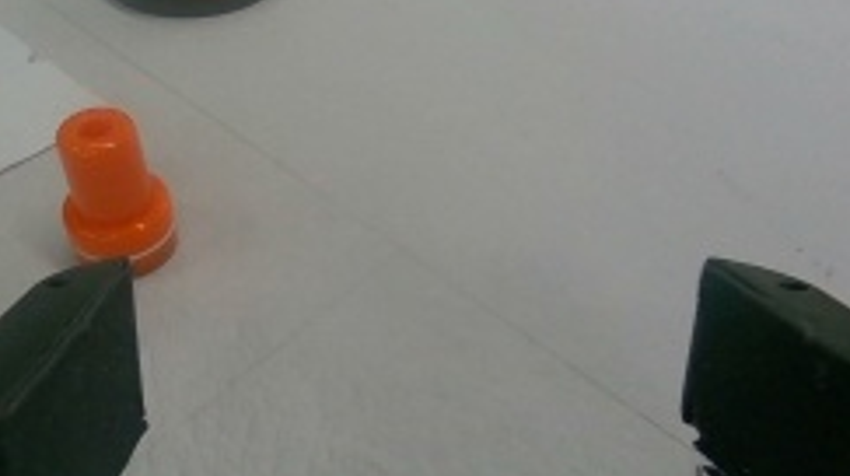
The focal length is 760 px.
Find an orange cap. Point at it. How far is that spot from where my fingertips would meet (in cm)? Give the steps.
Where the fingertips would meet: at (405, 306), depth ≈ 11.2 cm
Orange cap: at (117, 204), depth ≈ 17.4 cm
Ahead = object depth - fingertip depth = 17.4 - 11.2 = 6.2 cm
Right of the fingertips ≈ -6.1 cm
Down from the fingertips ≈ -2.0 cm
Straight-line distance = sqrt(ahead^2 + right^2 + down^2) = sqrt(6.2^2 + (-6.1)^2 + (-2.0)^2) = 8.9 cm
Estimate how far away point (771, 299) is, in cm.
8.4
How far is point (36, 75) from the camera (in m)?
0.245
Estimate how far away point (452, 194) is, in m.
0.209
